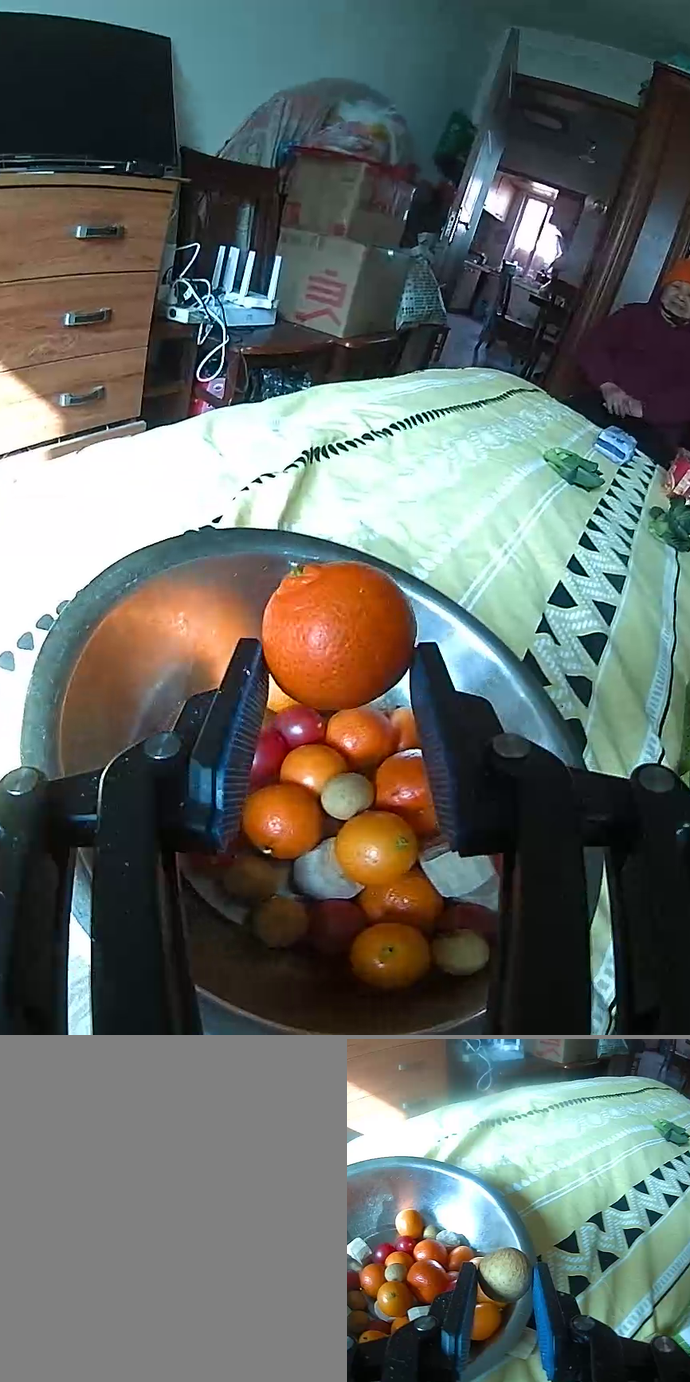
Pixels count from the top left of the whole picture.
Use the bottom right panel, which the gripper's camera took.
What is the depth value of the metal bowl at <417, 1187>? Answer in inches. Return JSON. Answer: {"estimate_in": 13.0}
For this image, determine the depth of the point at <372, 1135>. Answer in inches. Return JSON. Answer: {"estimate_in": 19.2}
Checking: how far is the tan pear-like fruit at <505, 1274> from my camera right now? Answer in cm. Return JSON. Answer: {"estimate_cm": 11.3}
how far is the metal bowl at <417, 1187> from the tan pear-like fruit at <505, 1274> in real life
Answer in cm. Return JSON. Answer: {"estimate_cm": 25.8}
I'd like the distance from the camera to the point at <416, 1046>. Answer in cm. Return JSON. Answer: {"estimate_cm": 87.7}
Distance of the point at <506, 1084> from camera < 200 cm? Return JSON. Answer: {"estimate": true}
